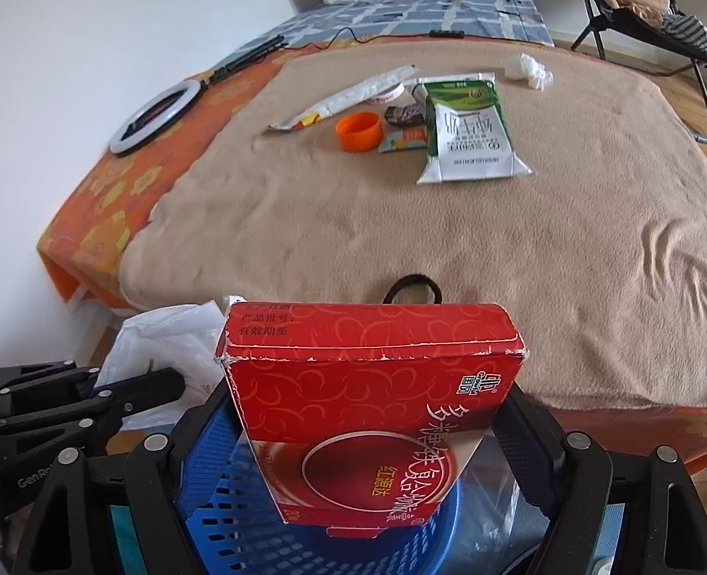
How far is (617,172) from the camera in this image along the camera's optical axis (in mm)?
236

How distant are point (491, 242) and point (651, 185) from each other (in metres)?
0.194

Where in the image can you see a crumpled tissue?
(533, 69)

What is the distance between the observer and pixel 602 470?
0.055m

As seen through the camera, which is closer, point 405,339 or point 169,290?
point 405,339

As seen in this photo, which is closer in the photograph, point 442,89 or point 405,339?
point 405,339

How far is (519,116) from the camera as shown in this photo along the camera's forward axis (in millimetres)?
298

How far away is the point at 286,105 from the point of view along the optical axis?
0.412 meters

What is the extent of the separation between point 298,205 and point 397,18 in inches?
31.61

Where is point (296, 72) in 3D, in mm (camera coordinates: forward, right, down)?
(482, -98, -356)

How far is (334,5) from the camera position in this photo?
3.429 feet

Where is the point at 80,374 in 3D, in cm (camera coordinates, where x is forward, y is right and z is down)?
(15.6, -17.0, 5.5)

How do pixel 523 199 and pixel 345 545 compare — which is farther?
pixel 345 545

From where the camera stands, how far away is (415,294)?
8.61 inches

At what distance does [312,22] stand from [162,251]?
3.352 feet

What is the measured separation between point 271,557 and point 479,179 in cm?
41.3

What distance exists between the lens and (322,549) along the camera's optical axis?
330mm

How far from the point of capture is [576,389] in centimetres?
16.1
